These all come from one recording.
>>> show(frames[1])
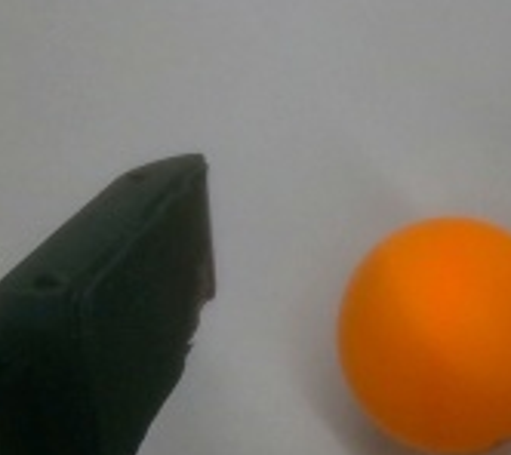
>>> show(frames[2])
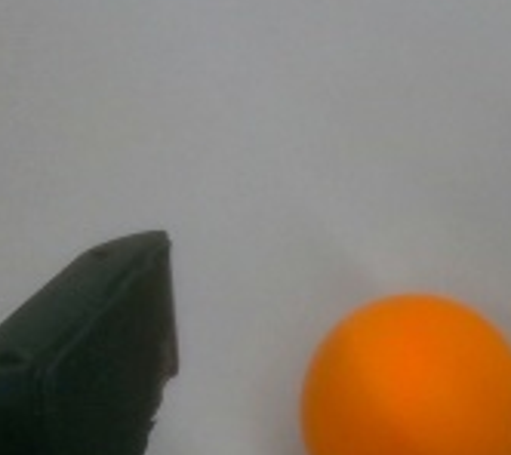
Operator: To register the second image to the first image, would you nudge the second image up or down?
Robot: up
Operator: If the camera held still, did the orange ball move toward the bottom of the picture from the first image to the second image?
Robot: yes
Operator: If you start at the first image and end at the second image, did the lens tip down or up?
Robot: up
